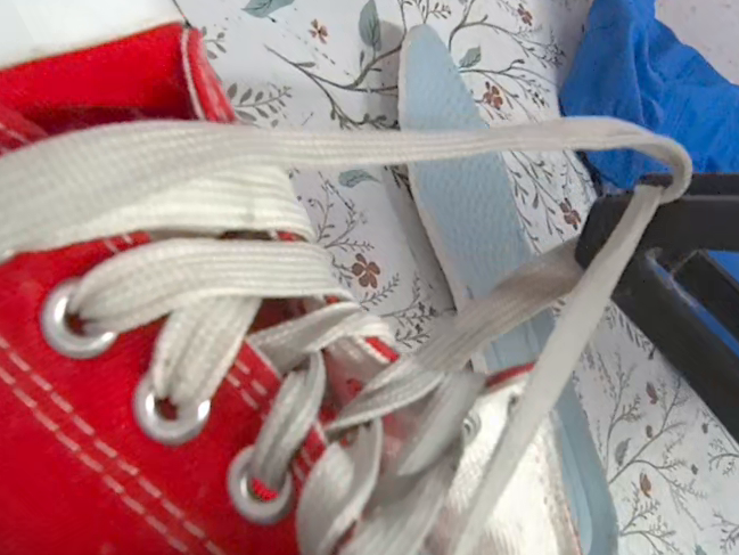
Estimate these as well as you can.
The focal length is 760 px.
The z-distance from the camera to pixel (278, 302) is 12 cm.
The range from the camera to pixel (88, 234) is 10 cm.
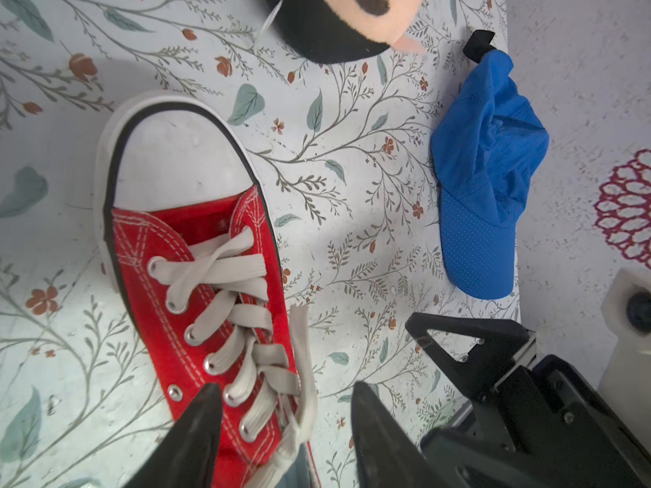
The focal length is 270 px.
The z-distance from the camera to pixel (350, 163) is 25 cm.
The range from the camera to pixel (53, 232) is 12 cm.
